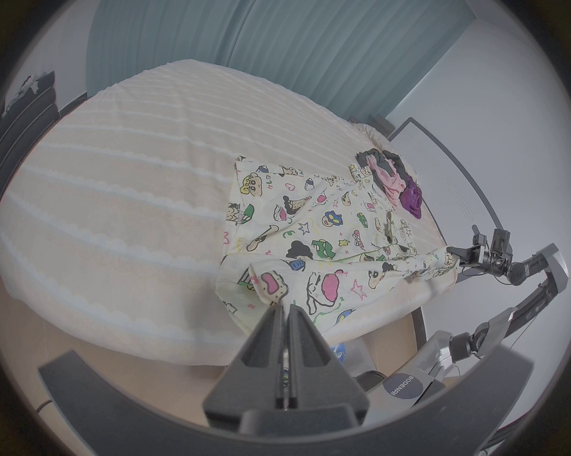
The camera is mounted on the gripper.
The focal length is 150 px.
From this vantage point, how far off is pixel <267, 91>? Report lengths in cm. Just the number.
65.1
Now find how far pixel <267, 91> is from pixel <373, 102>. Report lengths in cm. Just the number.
141.8
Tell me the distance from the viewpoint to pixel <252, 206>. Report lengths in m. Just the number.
0.238
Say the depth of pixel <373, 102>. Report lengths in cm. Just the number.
127.7
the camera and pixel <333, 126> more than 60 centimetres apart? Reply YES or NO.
YES
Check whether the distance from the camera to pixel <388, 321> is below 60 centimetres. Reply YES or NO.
YES
